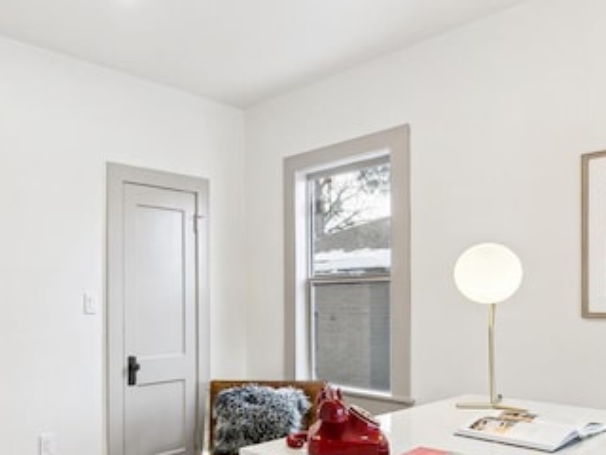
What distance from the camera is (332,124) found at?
3.89 meters

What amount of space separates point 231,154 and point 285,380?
170cm

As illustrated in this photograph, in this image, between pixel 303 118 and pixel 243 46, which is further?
pixel 303 118

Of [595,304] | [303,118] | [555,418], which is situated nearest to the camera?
[555,418]

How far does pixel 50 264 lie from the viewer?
309cm

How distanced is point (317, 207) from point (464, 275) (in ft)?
5.89

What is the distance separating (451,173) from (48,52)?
92.9 inches

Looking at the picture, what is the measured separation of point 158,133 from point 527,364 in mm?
2559

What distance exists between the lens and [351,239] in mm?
3929

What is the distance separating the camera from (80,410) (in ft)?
10.3

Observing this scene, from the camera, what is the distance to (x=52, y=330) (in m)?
3.06

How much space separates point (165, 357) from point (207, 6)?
213 cm

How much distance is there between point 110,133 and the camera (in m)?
3.51

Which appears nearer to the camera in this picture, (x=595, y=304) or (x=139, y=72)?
(x=595, y=304)

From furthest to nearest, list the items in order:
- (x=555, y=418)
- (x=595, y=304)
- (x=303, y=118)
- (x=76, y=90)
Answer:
(x=303, y=118), (x=76, y=90), (x=595, y=304), (x=555, y=418)

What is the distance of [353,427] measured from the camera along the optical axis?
1.54 metres

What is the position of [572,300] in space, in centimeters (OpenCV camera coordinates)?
(121, 35, 290)

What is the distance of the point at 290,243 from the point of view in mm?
4062

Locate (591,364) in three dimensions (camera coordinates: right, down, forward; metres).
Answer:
(1.27, 0.63, 2.81)

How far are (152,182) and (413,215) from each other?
164 centimetres

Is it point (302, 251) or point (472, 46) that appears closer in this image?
point (472, 46)

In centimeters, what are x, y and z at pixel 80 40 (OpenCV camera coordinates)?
(-124, -103, 314)

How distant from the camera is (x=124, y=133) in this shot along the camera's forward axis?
3.59 m
